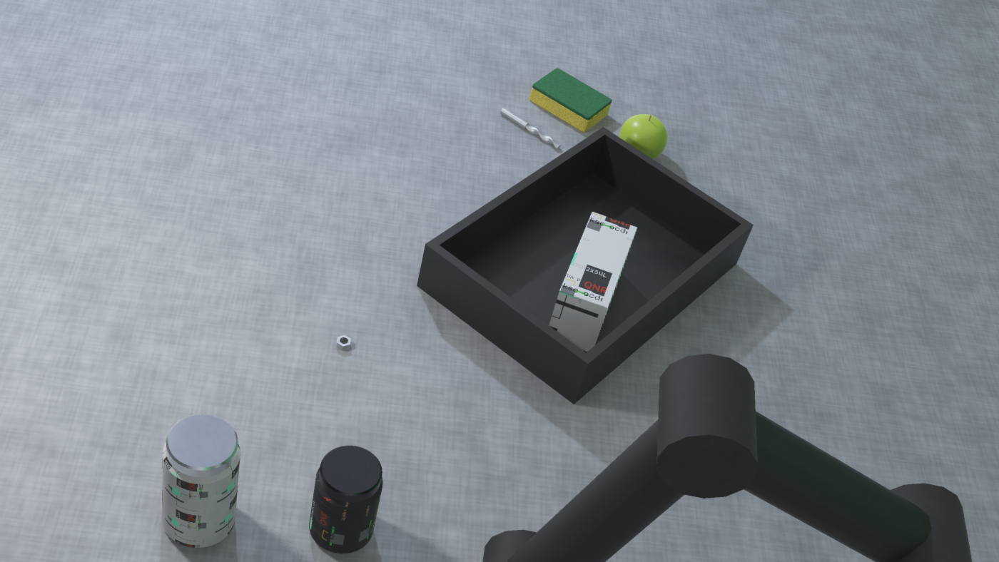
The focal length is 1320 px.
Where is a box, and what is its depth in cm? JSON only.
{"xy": [591, 280], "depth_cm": 163.4}
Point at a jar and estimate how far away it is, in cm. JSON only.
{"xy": [200, 481], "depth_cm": 128.5}
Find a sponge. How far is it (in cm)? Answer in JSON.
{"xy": [570, 100], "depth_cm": 198.9}
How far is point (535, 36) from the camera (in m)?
2.15
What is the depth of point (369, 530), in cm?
138.5
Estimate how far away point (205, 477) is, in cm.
128.6
